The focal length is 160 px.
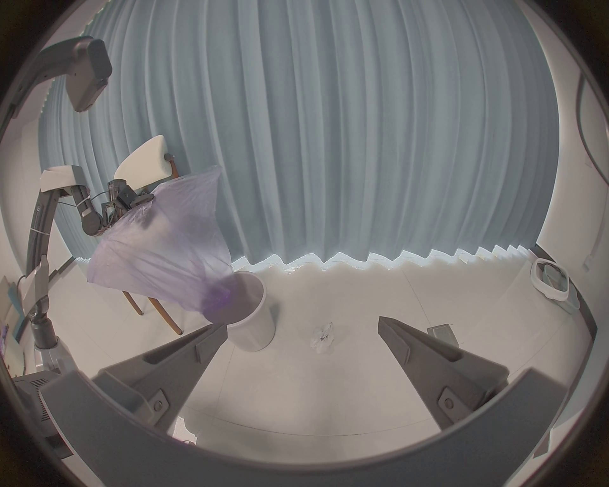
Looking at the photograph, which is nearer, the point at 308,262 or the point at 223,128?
the point at 223,128

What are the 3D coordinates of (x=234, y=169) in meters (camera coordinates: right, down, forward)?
(-0.309, -0.333, 0.671)

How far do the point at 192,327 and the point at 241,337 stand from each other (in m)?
0.29

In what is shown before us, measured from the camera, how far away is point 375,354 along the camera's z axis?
487 mm

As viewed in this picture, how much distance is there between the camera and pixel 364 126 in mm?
541

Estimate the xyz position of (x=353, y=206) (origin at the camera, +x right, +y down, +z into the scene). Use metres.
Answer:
(0.229, -0.170, 0.731)

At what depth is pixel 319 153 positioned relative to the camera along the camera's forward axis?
2.046 feet

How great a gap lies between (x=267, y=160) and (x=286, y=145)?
3.99 inches

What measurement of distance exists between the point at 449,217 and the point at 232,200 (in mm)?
1131

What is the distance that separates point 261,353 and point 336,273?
1.746ft

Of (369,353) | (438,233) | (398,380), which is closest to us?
(398,380)

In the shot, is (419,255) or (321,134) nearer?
(321,134)

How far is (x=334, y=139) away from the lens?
0.60 meters

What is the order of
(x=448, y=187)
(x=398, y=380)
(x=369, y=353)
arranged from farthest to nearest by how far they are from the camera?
(x=448, y=187)
(x=369, y=353)
(x=398, y=380)

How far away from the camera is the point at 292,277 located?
86.7cm

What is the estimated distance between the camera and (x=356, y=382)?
0.41 meters

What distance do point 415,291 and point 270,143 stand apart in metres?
0.93

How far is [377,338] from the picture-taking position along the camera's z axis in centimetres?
54.1

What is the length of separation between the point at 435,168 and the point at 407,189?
0.18 metres

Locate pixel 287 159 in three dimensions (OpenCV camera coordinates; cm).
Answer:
(-6.8, -35.9, 65.9)

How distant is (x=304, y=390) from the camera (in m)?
0.40

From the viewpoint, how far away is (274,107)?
1.765ft
